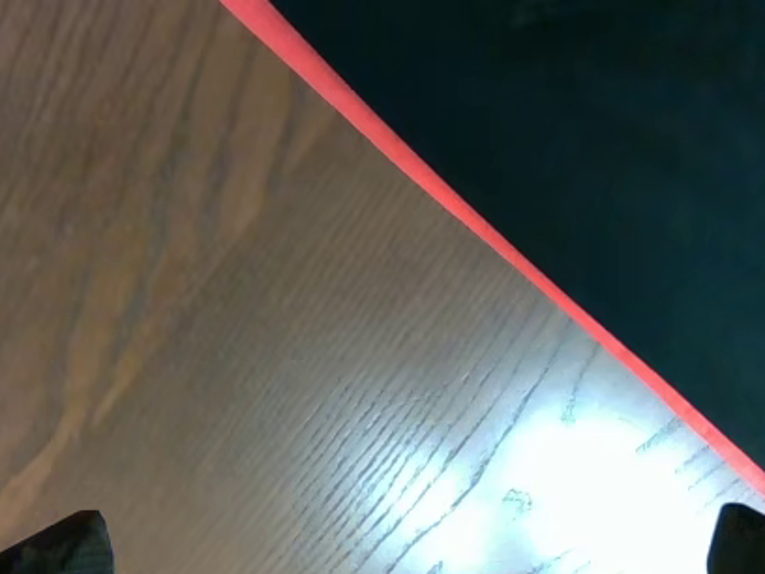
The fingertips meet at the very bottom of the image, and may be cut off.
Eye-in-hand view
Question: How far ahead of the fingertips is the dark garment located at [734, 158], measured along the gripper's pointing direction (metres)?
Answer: around 0.199 m

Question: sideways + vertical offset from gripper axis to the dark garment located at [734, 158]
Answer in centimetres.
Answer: right by 14.1 cm, up by 3.2 cm

